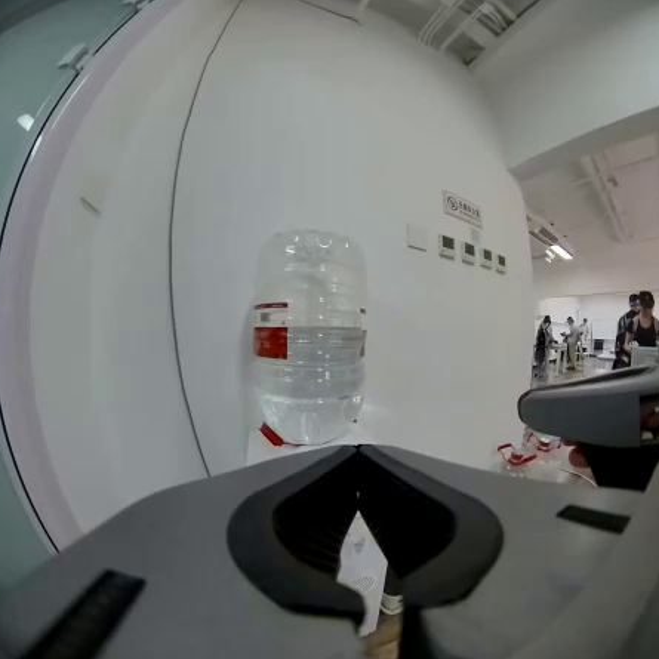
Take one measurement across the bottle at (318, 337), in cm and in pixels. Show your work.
Actual span ≈ 23.0 cm
Endpoints: (252, 337), (366, 337)
Apparent span = 366 - 252 = 114 px
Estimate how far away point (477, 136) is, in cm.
98.9
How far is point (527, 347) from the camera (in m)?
1.163
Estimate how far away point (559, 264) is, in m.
4.267
